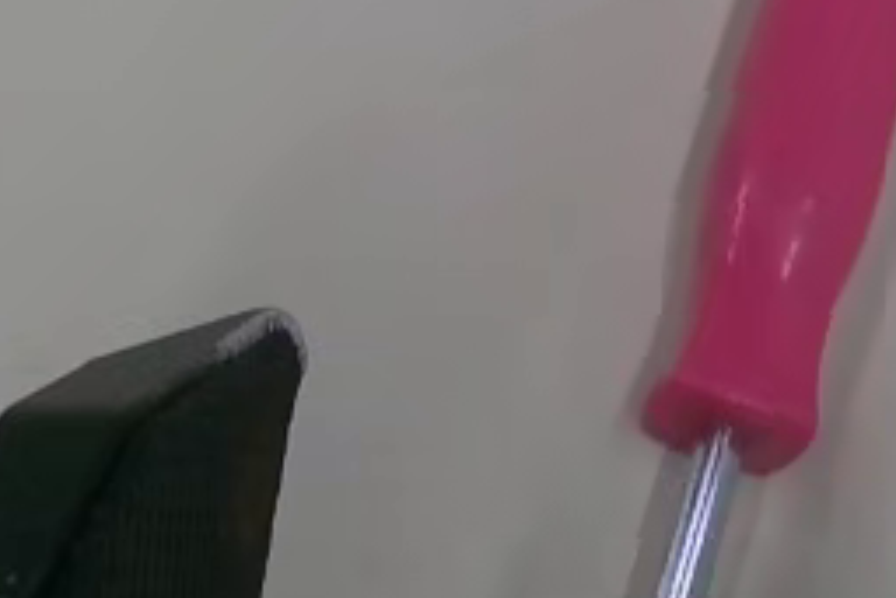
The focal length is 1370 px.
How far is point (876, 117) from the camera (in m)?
0.163
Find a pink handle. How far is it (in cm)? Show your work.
Position in the image: (796, 169)
Opposite edges: (726, 128), (884, 172)
Span in the image = √((884 − 726)² + (172 − 128)²) = 164 px
Actual span ≈ 1.9 cm
Distance = focal length × actual span ÷ span in the image = 1370 × 1.9 ÷ 164 = 15.9 cm
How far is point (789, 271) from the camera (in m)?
0.152
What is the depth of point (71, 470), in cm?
6.8
